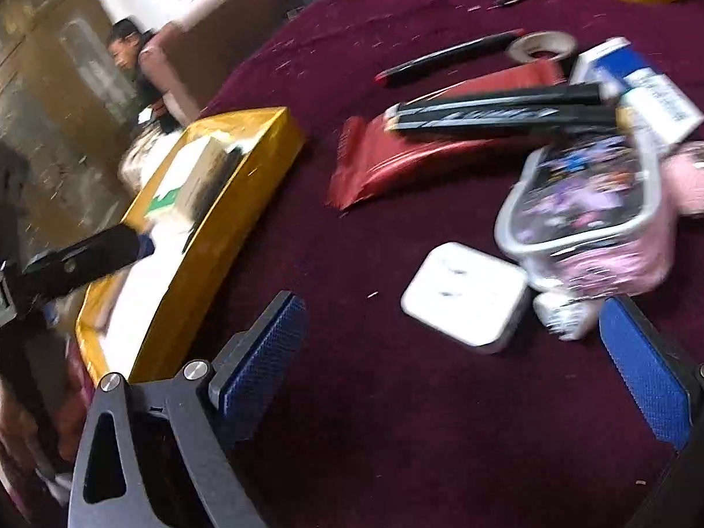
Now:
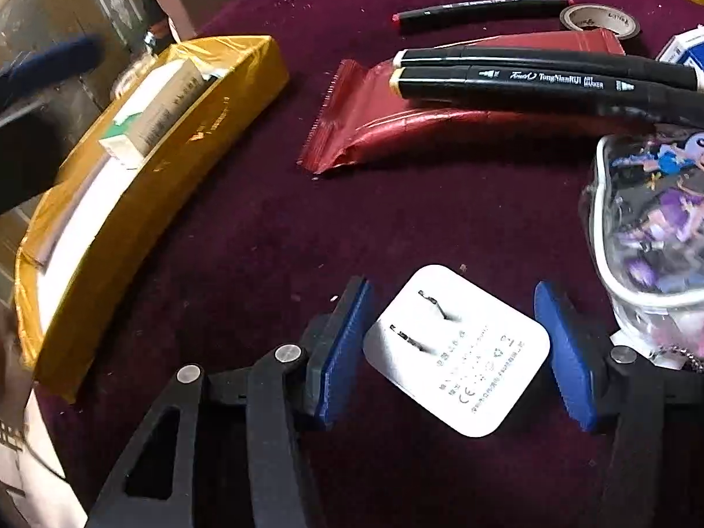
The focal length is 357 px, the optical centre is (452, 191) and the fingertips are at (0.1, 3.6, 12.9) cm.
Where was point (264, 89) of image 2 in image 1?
[287, 152]
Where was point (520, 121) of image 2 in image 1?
[482, 147]
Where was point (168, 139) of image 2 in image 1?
[217, 204]
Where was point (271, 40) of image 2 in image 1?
[286, 111]
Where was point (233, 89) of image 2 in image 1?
[263, 156]
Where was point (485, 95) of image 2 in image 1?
[454, 135]
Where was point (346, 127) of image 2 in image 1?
[359, 171]
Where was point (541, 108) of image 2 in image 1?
[493, 137]
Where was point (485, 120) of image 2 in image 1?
[459, 150]
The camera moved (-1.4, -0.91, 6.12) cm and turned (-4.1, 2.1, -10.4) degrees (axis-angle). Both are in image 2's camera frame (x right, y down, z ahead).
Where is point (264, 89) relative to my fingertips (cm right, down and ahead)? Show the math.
Match in image 1: (287, 152)
Lens distortion: too large to triangulate
Estimated depth ≈ 22.9 cm
Right of the camera ≈ -13.9 cm
Down from the camera ≈ -7.5 cm
From the fingertips = (right, down, depth) − fingertips = (-13.9, -7.5, 22.9) − (0.1, 3.6, 12.9) = (-14.0, -11.1, 10.0) cm
Would the fingertips close on that exact spot? no
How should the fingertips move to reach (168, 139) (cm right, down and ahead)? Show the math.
Match in image 1: (217, 204)
Lens distortion: too large to triangulate
Estimated depth ≈ 17.0 cm
Right of the camera ≈ -17.9 cm
Down from the camera ≈ -3.2 cm
From the fingertips = (right, down, depth) − fingertips = (-17.9, -3.2, 17.0) − (0.1, 3.6, 12.9) = (-18.0, -6.8, 4.1) cm
Would the fingertips close on that exact spot? no
